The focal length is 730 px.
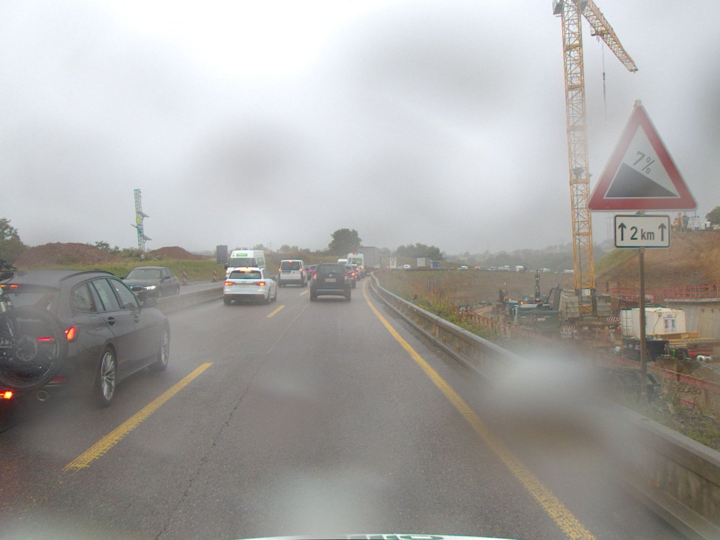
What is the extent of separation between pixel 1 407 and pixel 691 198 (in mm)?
6630

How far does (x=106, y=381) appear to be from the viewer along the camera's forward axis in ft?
21.0

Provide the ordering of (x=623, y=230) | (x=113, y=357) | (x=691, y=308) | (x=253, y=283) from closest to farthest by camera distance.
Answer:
(x=113, y=357) < (x=623, y=230) < (x=253, y=283) < (x=691, y=308)

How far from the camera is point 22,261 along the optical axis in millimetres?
6034

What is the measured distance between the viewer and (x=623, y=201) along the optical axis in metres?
7.28

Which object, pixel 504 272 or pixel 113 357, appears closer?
pixel 113 357

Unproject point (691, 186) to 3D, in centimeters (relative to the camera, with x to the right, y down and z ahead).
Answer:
(333, -80, 734)

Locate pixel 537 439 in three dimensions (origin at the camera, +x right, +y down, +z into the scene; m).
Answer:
(1.80, 1.64, 7.44)

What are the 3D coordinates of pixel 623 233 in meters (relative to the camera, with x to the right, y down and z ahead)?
(2.62, -0.35, 7.26)

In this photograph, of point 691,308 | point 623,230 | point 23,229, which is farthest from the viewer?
point 691,308

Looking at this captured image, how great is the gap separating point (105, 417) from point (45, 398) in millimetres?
903

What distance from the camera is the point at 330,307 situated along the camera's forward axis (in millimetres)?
26669

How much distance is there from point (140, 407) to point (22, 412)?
1.98 metres

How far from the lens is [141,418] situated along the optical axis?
286 inches

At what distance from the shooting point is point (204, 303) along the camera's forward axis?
27098 millimetres

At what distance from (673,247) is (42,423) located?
6.10m

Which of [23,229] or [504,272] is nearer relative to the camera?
[23,229]

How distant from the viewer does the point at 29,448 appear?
19.9ft

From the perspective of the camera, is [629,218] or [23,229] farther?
[629,218]

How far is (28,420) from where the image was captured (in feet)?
19.6

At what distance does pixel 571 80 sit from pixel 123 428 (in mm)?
5483

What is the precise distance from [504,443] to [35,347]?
452 centimetres

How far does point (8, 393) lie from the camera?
19.3ft
